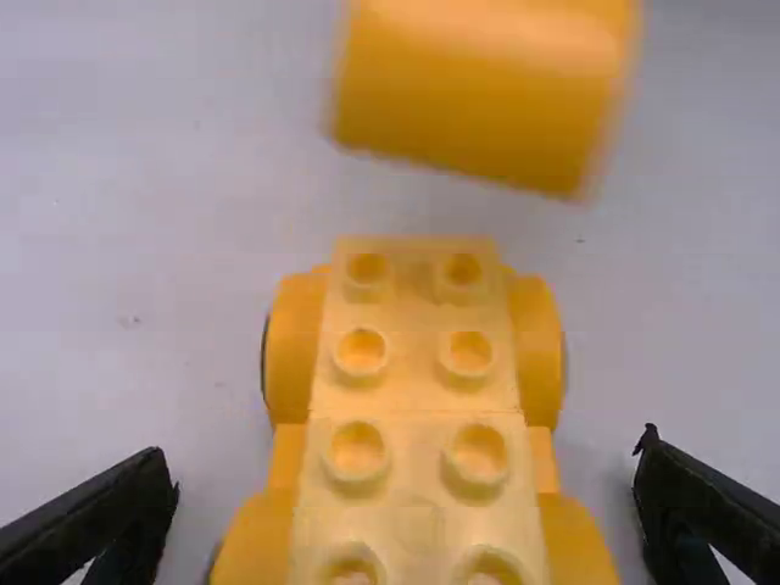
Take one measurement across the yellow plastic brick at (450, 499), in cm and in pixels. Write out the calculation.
Real span ≈ 3.1 cm
Opposite edges: (299, 499), (535, 499)
Span in the image = 535 - 299 = 236 px
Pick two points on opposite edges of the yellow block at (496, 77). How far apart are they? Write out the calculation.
Real span ≈ 3.4 cm
Opposite edges: (344, 46), (617, 102)
Span in the image = √((617 - 344)² + (102 - 46)²) = 279 px
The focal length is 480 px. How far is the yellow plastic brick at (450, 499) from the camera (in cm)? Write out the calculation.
Distance = focal length · real span / span in the image = 480 · 3.1 / 236 = 6.3 cm
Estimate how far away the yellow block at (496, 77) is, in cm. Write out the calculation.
Distance = focal length · real span / span in the image = 480 · 3.4 / 279 = 5.8 cm
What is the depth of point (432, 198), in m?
0.163
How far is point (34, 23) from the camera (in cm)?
25.2
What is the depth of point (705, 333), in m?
0.128
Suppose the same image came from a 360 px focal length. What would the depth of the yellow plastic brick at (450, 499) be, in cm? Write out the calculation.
Distance = focal length · real span / span in the image = 360 · 3.1 / 236 = 4.7 cm
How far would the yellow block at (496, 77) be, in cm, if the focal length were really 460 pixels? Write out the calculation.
Distance = focal length · real span / span in the image = 460 · 3.4 / 279 = 5.6 cm
